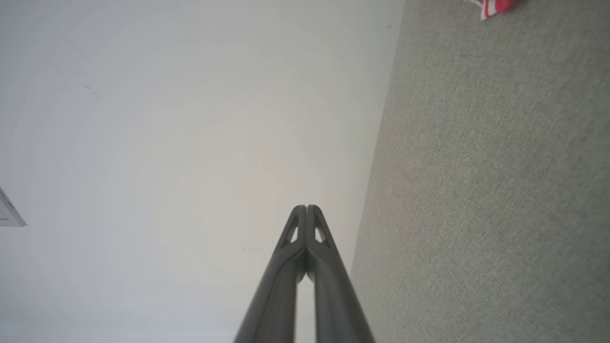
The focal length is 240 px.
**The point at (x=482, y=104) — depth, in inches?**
6.2 inches

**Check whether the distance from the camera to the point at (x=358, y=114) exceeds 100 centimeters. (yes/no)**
no

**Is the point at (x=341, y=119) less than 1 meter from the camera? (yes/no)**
yes

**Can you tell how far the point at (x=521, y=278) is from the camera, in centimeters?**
13.1 centimeters

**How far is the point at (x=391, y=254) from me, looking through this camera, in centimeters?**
30.4 centimeters

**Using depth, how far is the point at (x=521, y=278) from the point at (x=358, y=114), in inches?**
18.0 inches

